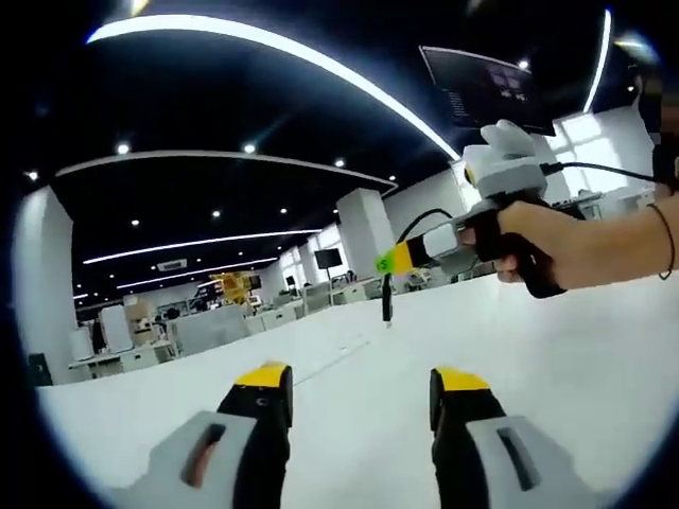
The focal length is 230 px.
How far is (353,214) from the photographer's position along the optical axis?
4633mm

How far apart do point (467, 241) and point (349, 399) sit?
0.660ft

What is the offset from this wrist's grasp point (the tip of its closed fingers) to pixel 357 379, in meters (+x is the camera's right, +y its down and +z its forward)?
(0.003, 0.101, 0.137)

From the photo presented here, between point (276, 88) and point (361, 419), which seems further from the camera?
point (276, 88)

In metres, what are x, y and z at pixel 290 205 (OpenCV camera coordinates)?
(-1.433, -1.222, 4.590)

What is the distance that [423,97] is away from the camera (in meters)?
2.320

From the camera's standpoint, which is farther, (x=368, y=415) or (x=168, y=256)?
(x=168, y=256)

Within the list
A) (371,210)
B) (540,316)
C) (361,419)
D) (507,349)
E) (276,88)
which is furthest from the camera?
(371,210)

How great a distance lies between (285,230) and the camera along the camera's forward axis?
5577mm

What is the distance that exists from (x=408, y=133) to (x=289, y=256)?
4351 mm

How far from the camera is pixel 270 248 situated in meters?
5.995

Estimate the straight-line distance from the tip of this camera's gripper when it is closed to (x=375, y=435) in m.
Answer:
0.094

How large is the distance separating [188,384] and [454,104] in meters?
1.085

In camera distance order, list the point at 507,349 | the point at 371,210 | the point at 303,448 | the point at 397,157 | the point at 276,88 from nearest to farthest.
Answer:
1. the point at 303,448
2. the point at 507,349
3. the point at 276,88
4. the point at 397,157
5. the point at 371,210

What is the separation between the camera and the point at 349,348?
400 mm

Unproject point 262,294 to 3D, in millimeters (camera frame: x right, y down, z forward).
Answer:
(-2656, 919, 5906)

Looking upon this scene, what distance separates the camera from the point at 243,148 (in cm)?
244.9

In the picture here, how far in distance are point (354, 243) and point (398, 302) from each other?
4024 millimetres

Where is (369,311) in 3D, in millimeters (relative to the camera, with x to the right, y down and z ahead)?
(45, 167, 743)

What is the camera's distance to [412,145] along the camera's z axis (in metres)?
3.594

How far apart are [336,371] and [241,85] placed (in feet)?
8.201

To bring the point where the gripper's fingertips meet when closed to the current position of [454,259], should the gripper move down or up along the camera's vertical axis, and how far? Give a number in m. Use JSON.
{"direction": "up", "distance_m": 0.053}

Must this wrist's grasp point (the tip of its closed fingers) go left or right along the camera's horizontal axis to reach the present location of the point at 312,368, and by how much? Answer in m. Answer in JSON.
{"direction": "left", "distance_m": 0.070}

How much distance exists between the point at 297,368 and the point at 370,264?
4.193 m

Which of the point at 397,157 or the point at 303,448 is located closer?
the point at 303,448

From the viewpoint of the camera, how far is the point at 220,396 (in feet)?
0.866

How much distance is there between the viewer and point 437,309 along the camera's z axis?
0.493m
